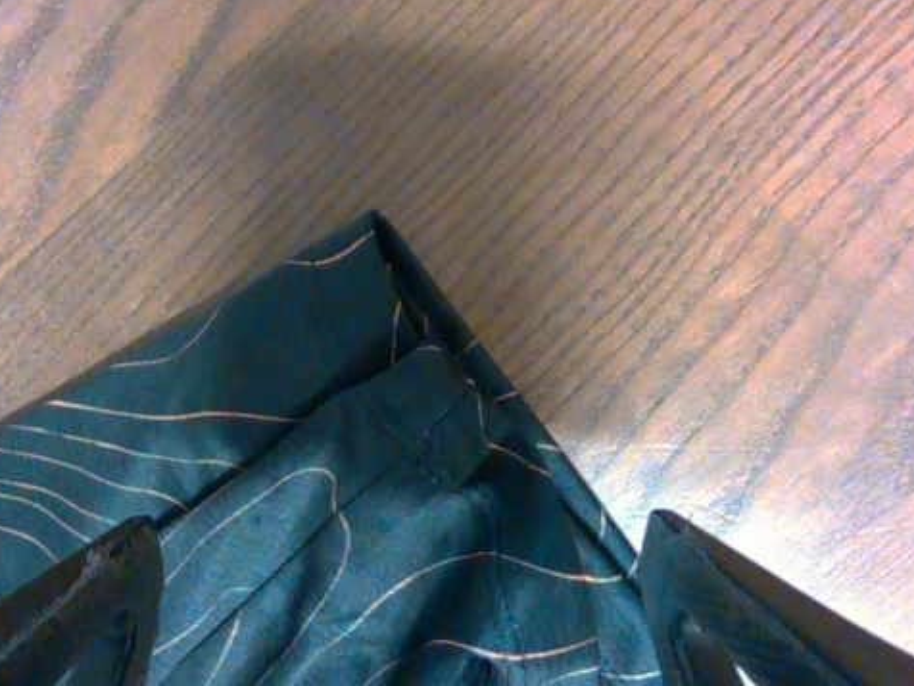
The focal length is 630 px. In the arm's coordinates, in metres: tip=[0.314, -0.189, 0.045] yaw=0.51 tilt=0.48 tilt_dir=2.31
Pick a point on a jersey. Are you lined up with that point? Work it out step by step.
Jersey: pixel (384, 437)
Spot straight below the gripper: (418, 504)
Offset right in the picture ≈ -0.008 m
Offset up in the picture ≈ 0.015 m
Picture right, in the arm's axes = (cos(yaw), sin(yaw)) = (cos(0.51), sin(0.51)) = (0.873, 0.488)
Picture up, in the arm's axes = (-sin(yaw), cos(yaw)) = (-0.488, 0.873)
Move = offset right * picture right + offset up * picture up = -0.008 * (0.873, 0.488) + 0.015 * (-0.488, 0.873) = (-0.014, 0.009) m
New position = tip + move = (0.314, -0.189) + (-0.014, 0.009) = (0.300, -0.180) m
Distance to move = sqrt((-0.014)^2 + 0.009^2) = 0.017 m
Lined up (within 0.02 m)? 0.017 < 0.02, so yes
